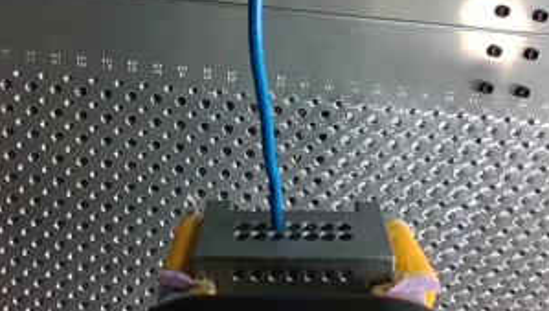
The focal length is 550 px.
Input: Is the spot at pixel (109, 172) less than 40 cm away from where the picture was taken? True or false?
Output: false
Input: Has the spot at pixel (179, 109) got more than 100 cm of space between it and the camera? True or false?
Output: false
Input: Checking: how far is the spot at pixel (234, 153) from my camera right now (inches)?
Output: The range from the camera to the spot at pixel (234, 153) is 18.6 in.
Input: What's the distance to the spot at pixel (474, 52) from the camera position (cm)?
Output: The distance from the camera to the spot at pixel (474, 52) is 44.3 cm.
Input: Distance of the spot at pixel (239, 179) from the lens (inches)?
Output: The estimated depth of the spot at pixel (239, 179) from the camera is 18.9 in.
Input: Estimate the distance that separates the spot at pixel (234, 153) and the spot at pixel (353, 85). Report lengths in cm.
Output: The estimated distance from the spot at pixel (353, 85) to the spot at pixel (234, 153) is 11.6 cm.
